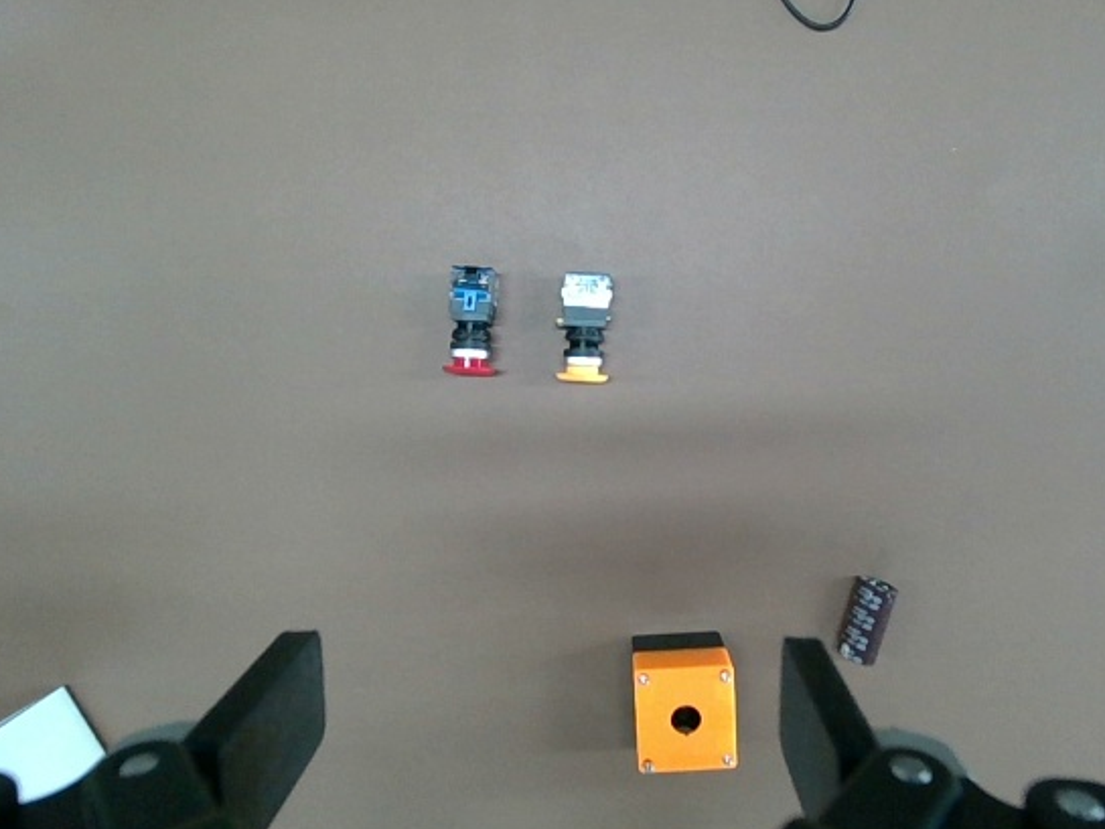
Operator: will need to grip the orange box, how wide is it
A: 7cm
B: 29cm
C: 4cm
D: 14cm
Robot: A
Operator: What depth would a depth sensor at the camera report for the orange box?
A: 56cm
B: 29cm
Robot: A
